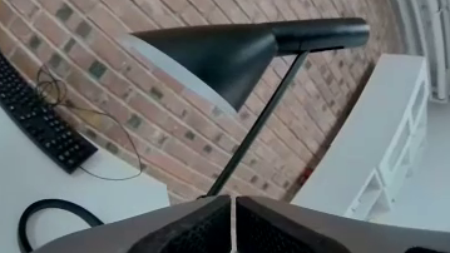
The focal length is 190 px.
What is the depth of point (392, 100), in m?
0.731
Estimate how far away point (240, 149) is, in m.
0.211
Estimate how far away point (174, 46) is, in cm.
15.3
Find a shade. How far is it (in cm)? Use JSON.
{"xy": [219, 61], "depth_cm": 16.6}
